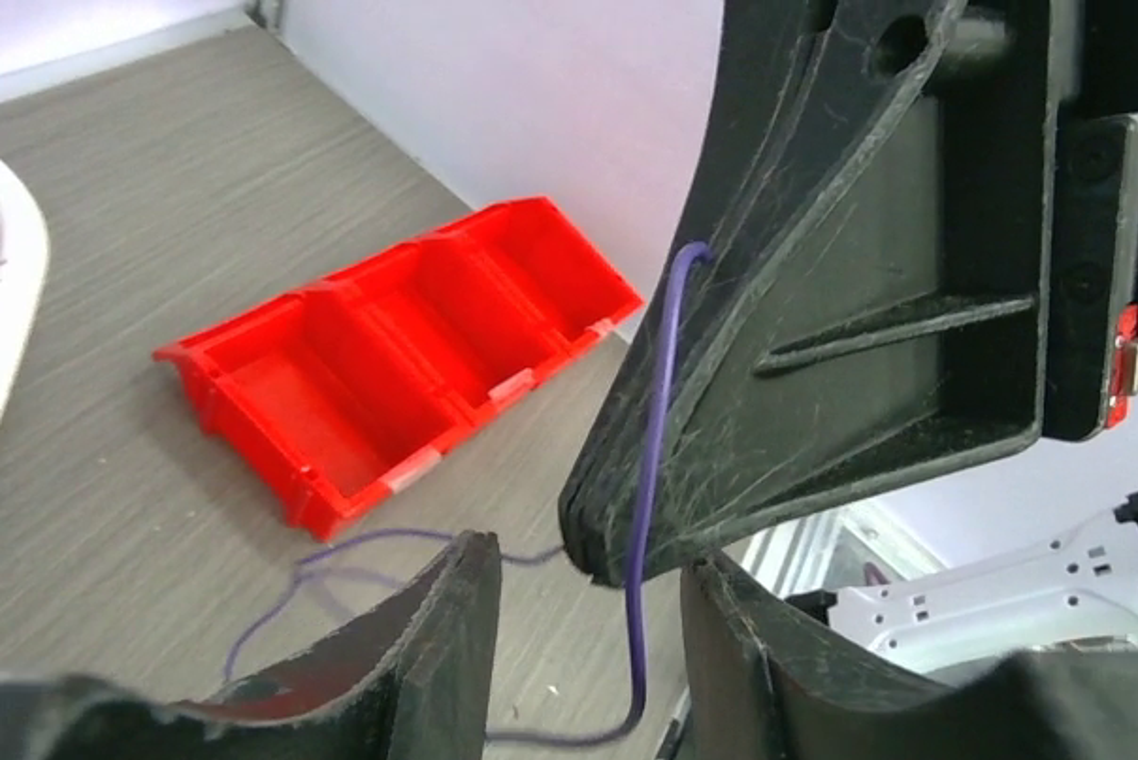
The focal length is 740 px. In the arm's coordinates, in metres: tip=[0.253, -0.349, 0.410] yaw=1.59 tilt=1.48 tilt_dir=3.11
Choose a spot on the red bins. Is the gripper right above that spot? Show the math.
Red bins: at (398, 378)
Where the gripper would land: (588, 547)
Offset right in the image ≈ 0.004 m
Offset up in the image ≈ 0.282 m
Image right, in the arm's axes = (cos(yaw), sin(yaw)) = (cos(1.59), sin(1.59)) = (-0.019, 1.000)
Image up, in the arm's axes = (-sin(yaw), cos(yaw)) = (-1.000, -0.019)
Move = offset right × image right + offset up × image up = 0.004 × (-0.019, 1.000) + 0.282 × (-1.000, -0.019) = (-0.282, -0.001) m
Goal = tip + move = (0.253, -0.349) + (-0.282, -0.001) = (-0.029, -0.350) m
Distance to move = √((-0.282)² + (-0.001)²) = 0.282 m
Lined up (within 0.02 m)? 0.282 ≥ 0.02, so no
